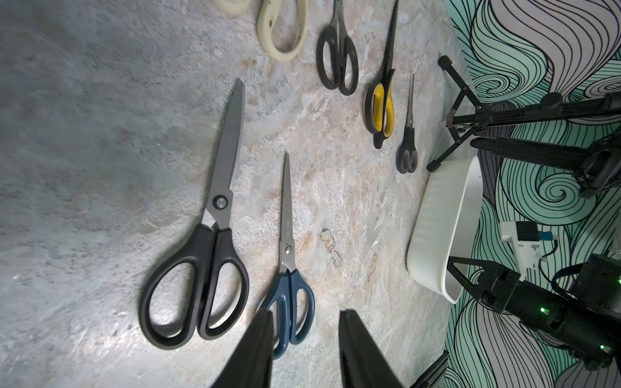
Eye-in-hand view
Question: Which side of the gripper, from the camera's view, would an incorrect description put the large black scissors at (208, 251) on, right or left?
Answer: Right

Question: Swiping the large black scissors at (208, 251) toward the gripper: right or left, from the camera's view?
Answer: Right

